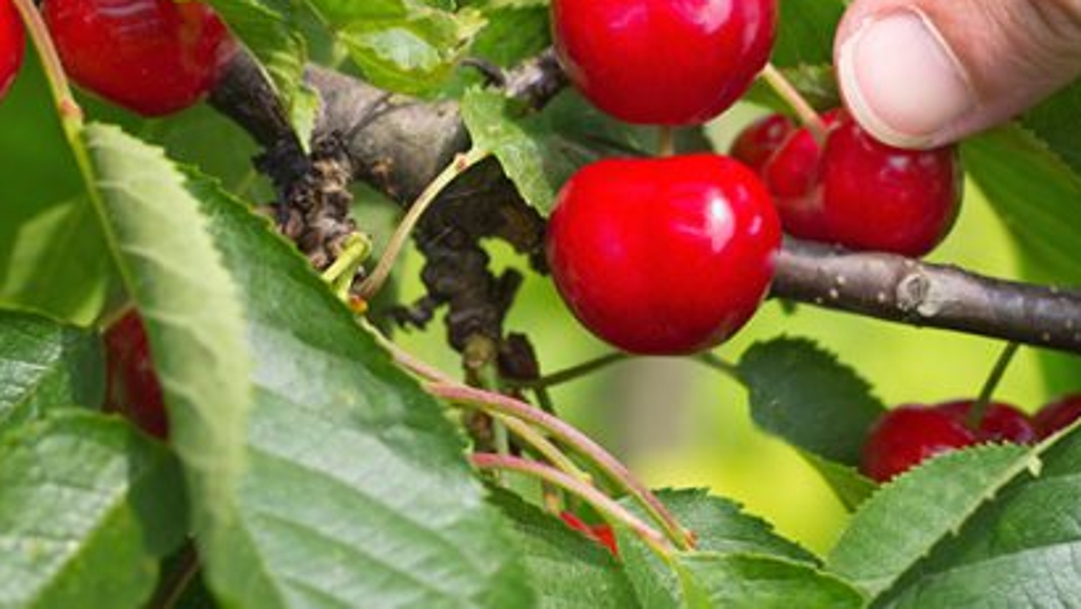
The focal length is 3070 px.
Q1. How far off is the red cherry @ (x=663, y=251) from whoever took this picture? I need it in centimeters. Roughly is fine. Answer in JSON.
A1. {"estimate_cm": 29}

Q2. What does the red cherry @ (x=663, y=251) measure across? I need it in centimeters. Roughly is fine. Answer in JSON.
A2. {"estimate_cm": 2}

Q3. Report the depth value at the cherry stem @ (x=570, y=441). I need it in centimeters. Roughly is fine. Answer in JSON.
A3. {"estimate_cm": 28}

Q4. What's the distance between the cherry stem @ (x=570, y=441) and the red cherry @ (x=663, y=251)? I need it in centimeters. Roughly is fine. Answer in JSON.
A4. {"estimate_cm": 2}

